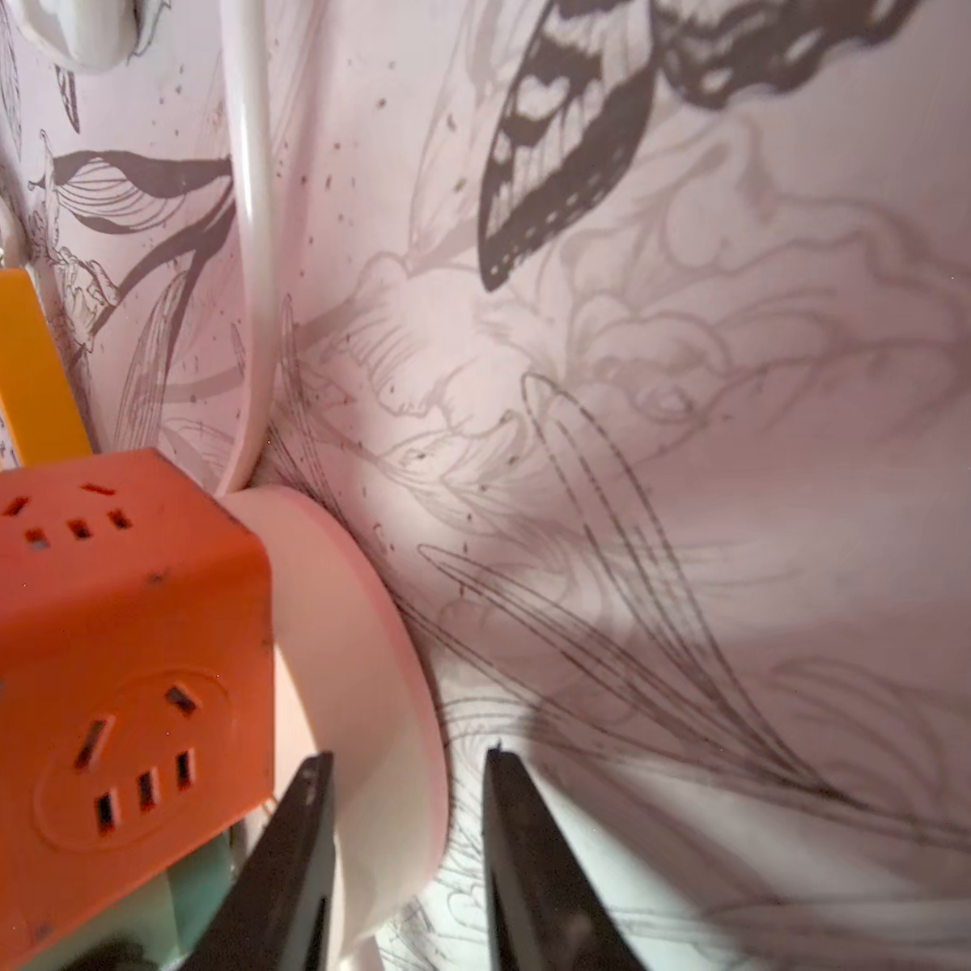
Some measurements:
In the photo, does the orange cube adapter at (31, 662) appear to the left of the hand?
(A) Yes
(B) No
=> A
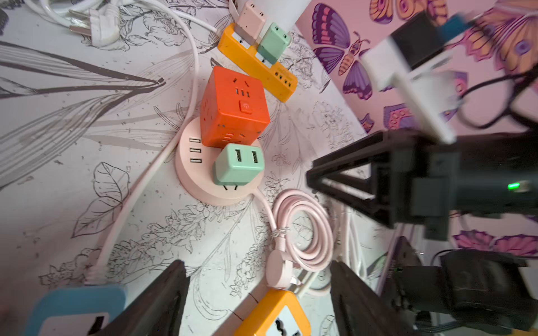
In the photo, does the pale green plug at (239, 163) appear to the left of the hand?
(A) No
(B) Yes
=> B
